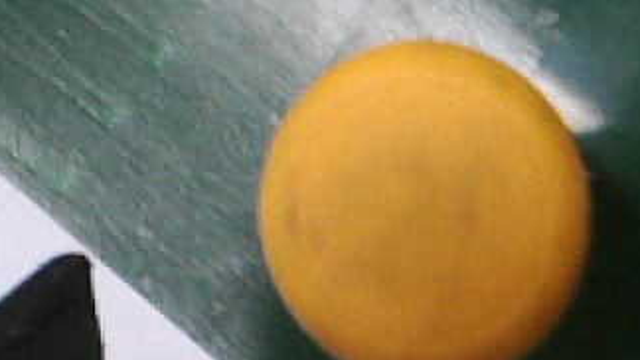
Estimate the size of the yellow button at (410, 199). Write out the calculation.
Actual span: about 4.1 cm
Edge pixels: (306, 95), (546, 335)
Span in the image = sqrt((546 - 306)^2 + (335 - 95)^2) = 339 px
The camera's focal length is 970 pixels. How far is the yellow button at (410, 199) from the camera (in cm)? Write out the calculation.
Distance = focal length * actual span / span in the image = 970 * 4.1 / 339 = 11.7 cm
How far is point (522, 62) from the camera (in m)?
0.18
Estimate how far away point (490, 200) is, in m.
0.11
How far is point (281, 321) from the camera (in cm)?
18.3
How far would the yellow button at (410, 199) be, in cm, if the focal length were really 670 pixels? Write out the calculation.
Distance = focal length * actual span / span in the image = 670 * 4.1 / 339 = 8.1 cm
